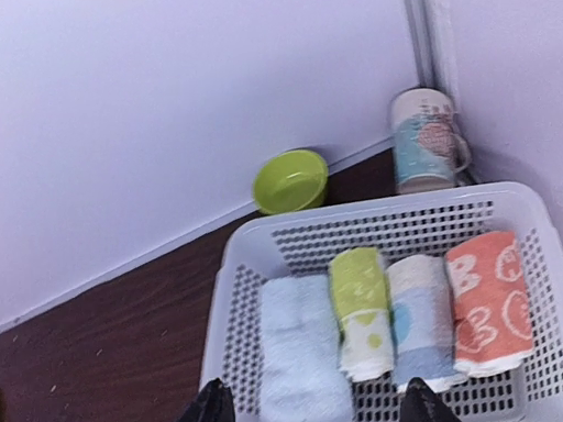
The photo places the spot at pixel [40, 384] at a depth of 0.560 m.
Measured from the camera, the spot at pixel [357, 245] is 0.422 m away.
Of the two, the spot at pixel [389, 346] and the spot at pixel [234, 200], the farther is the spot at pixel [234, 200].
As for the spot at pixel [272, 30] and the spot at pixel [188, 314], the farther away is the spot at pixel [188, 314].
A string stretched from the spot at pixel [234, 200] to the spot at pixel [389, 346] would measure 0.348 m.
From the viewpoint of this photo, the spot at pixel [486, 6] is 0.290 m away.
